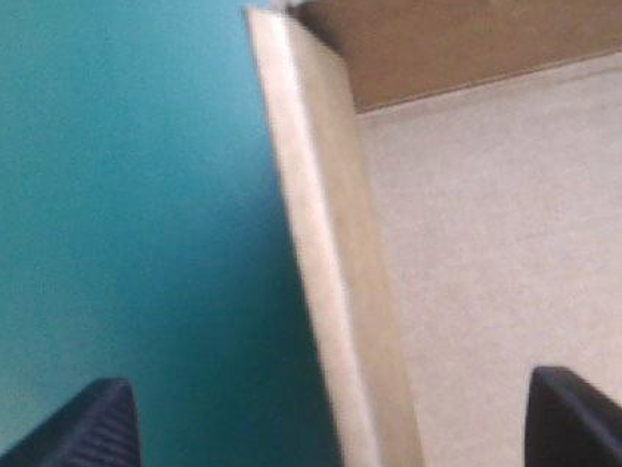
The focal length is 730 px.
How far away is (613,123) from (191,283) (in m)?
0.114

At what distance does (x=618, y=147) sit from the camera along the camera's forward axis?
18.4 cm

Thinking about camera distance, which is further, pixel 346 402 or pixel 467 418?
pixel 467 418

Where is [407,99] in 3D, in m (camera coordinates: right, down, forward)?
(0.024, -0.033, 0.181)

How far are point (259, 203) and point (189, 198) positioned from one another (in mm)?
18

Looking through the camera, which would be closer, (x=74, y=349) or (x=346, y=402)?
(x=346, y=402)

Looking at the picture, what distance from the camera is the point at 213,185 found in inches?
7.36

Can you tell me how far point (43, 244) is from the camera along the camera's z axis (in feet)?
0.617

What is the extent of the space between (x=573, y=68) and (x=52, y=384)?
0.507 feet

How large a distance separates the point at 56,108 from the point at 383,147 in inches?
3.27

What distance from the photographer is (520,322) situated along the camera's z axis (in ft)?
0.611

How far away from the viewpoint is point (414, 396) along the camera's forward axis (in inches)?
7.36

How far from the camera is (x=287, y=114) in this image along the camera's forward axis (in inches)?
3.48

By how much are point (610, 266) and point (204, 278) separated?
0.339ft

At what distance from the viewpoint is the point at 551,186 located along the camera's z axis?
0.184m

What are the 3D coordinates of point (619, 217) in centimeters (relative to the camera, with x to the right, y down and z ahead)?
(7.8, -0.4, 18.4)

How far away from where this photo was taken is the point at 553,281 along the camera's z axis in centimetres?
18.5

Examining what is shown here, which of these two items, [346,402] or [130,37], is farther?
[130,37]

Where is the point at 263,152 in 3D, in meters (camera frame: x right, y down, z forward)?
(-0.012, -0.021, 0.186)

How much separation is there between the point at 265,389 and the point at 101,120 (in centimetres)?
8.1

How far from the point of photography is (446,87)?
177 mm
